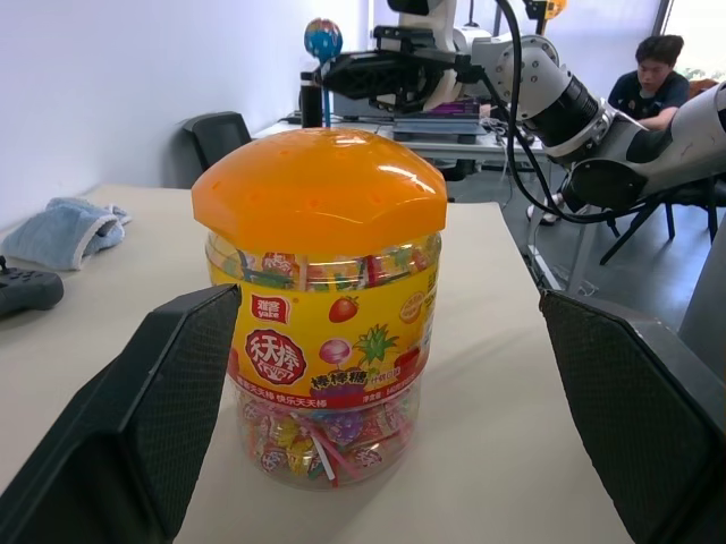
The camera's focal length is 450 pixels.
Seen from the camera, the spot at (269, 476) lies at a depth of 29.4 centimetres.
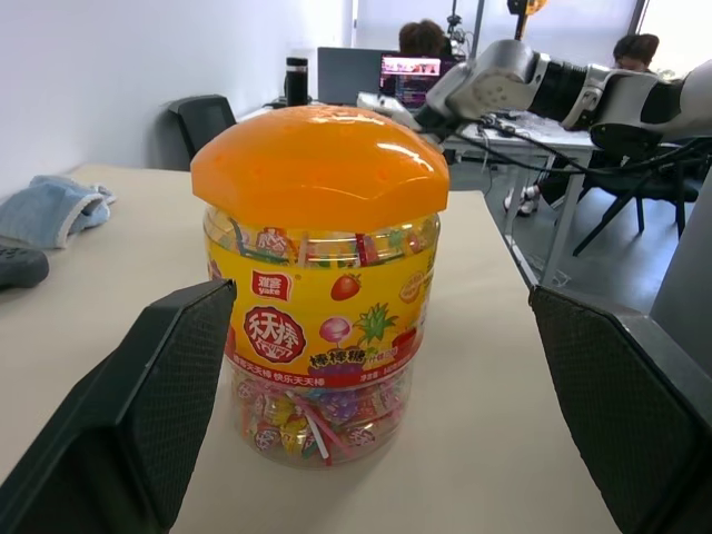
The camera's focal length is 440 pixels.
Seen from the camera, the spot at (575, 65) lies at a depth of 41.1 centimetres.
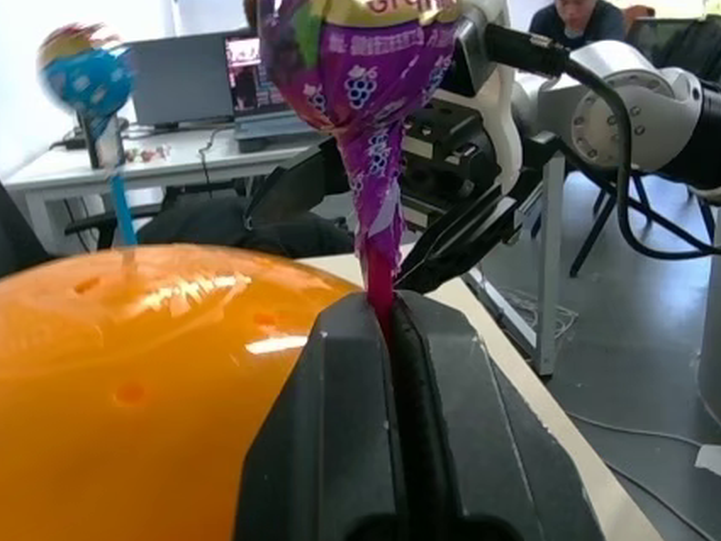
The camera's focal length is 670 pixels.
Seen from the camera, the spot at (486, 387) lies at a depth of 7.3 centimetres.
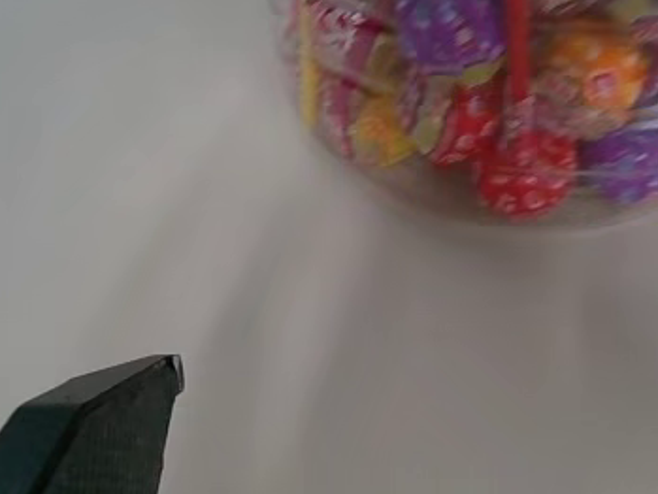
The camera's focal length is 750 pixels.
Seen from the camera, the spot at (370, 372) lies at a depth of 17.0 centimetres.
